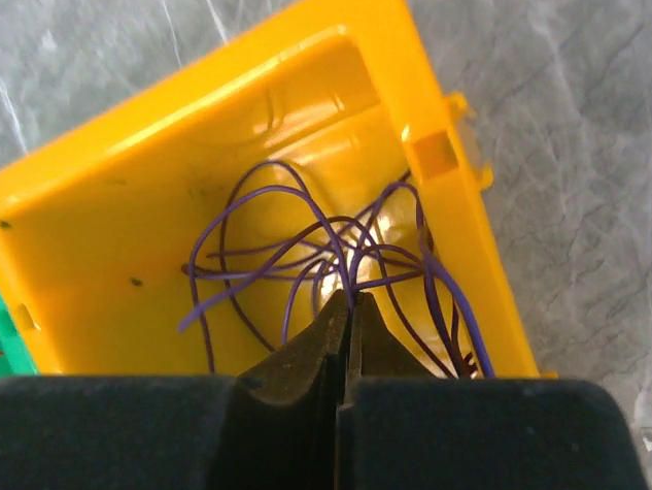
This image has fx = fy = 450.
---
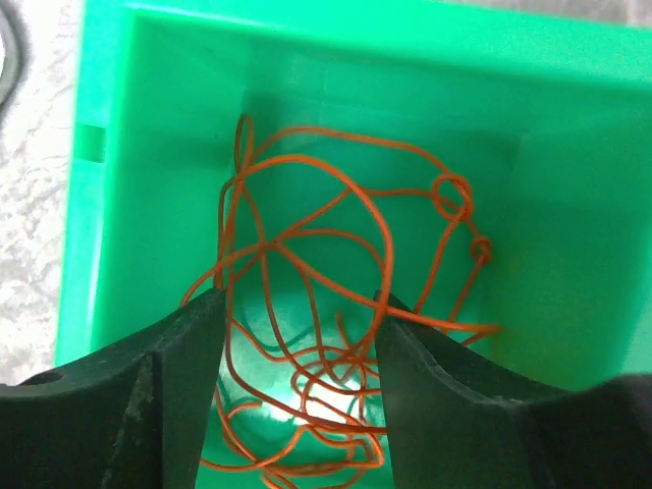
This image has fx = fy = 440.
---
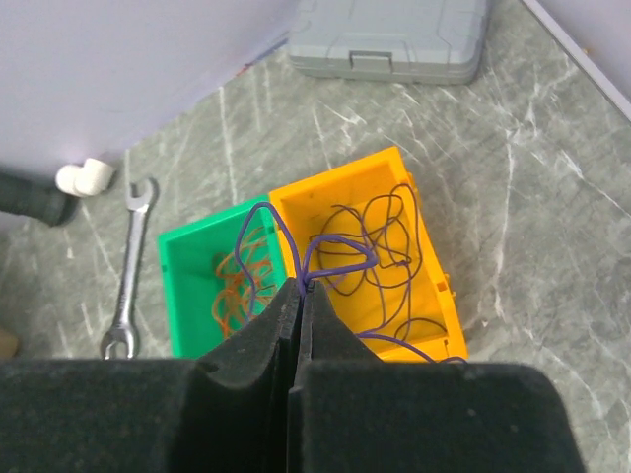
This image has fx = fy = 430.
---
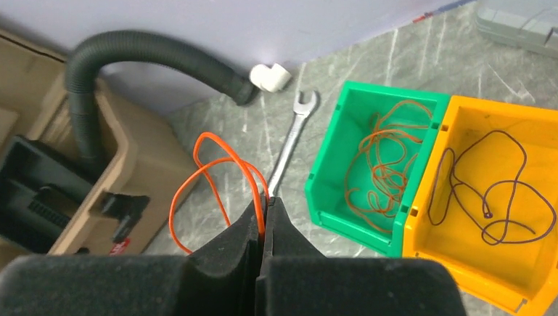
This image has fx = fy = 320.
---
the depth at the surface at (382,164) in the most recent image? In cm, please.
Approximately 40 cm
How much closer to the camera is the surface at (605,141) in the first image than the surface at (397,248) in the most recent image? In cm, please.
20 cm
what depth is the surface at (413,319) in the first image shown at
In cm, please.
Approximately 16 cm
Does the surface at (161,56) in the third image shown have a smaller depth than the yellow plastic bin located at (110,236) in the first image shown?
Nope
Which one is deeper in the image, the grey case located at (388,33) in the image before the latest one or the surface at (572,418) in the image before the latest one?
The grey case located at (388,33) in the image before the latest one
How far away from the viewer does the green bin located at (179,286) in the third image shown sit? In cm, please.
Approximately 40 cm
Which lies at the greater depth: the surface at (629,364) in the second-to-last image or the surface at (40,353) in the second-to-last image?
The surface at (40,353) in the second-to-last image
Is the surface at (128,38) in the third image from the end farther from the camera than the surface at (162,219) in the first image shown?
Nope
